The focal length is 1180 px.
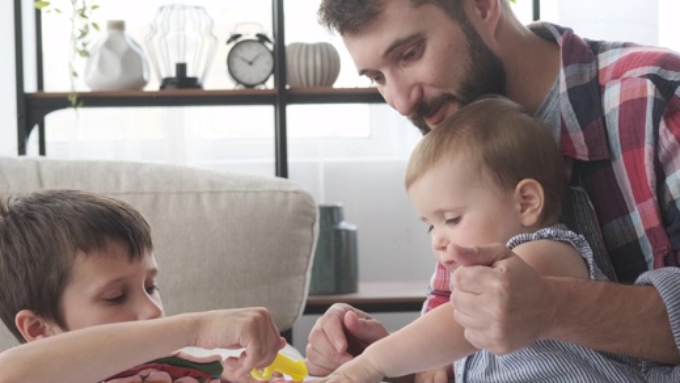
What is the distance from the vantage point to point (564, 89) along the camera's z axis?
1.53 m

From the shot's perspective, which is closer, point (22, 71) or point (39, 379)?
point (39, 379)

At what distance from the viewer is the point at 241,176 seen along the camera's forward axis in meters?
2.43

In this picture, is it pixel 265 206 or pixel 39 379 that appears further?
pixel 265 206

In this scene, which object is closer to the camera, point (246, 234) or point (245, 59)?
point (246, 234)

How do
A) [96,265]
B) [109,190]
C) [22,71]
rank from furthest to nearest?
[22,71] > [109,190] > [96,265]

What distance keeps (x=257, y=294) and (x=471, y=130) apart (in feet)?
3.36

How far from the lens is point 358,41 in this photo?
1705 millimetres

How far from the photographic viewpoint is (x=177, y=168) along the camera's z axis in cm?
243

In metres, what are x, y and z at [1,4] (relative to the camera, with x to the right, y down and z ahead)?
(-1.06, -0.59, 3.73)

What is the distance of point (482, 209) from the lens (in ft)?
4.59

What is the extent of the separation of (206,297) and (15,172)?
0.46 metres

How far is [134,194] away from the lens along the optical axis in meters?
2.35

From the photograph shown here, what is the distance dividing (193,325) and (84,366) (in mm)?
115

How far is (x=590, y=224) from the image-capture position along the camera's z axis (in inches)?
57.2

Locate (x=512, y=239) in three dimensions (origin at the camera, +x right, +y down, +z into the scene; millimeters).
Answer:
(196, 54, 1330)

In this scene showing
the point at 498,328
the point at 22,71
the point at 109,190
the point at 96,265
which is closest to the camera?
the point at 498,328

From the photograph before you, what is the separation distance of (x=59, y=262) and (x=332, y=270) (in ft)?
6.28

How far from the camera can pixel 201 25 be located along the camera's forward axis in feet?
11.5

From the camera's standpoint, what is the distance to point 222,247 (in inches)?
92.6

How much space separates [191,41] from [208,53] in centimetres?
8

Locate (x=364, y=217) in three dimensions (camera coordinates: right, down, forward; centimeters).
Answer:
(8, 8, 389)

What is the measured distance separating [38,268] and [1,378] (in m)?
0.37
